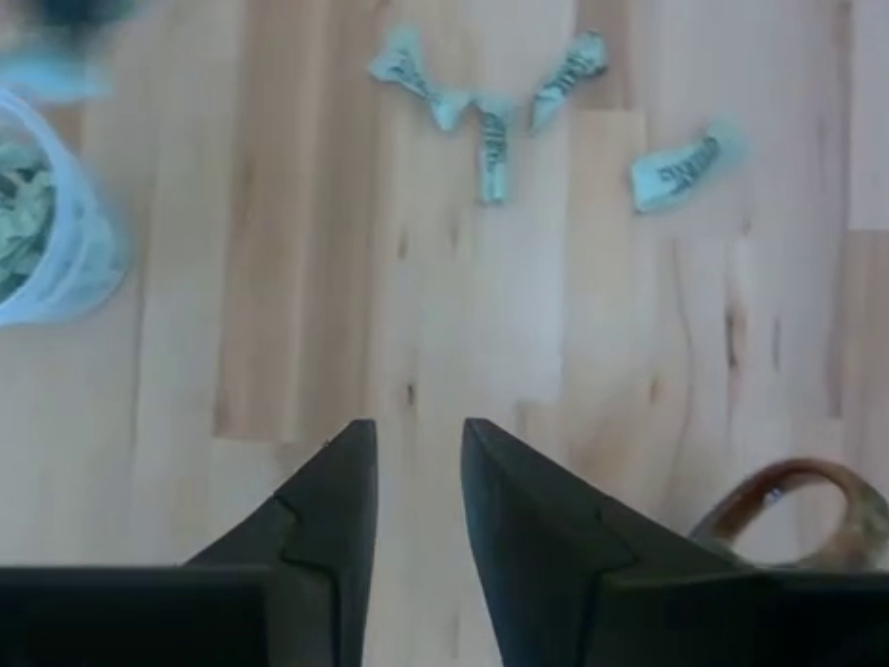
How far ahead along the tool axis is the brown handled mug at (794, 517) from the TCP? That'd be 14.6 centimeters.
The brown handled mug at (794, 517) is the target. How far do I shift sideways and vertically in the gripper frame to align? Move 19.6 centimeters to the right and 12.7 centimeters down.
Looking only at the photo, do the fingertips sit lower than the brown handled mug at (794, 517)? No.
